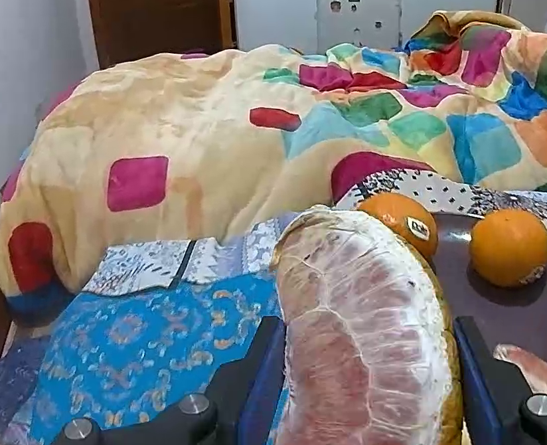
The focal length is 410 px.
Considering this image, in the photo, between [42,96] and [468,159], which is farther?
[42,96]

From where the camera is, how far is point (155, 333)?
0.952ft

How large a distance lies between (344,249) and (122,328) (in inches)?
9.41

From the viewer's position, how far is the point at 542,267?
237mm

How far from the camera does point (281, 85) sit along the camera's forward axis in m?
0.781

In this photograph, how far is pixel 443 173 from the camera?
1.640ft

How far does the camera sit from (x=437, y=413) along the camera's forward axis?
81mm

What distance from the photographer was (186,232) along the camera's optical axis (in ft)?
1.597

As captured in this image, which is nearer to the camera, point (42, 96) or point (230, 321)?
point (230, 321)

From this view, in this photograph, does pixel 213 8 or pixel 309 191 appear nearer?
pixel 309 191

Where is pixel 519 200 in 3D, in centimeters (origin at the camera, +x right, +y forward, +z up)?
(24.7, 35.9, 2.3)

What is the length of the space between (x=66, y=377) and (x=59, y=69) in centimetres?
227.5

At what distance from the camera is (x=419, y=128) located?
1.846 feet

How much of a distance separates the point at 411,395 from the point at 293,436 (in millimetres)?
33

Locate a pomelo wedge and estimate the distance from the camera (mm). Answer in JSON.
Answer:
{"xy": [361, 392], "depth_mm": 91}

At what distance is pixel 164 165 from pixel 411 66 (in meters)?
0.721

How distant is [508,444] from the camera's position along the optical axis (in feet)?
0.197

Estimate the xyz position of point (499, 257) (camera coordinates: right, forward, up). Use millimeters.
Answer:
(152, 246, -24)
